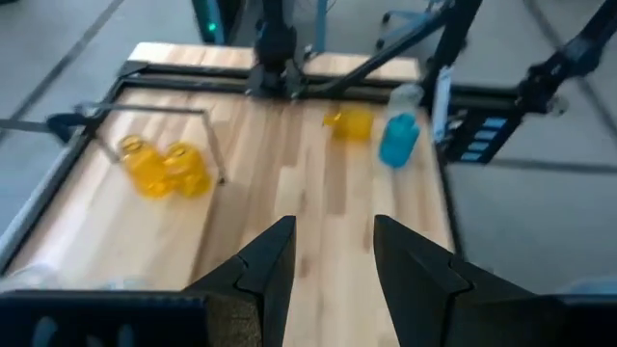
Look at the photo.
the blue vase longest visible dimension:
10.9 cm
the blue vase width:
6.0 cm
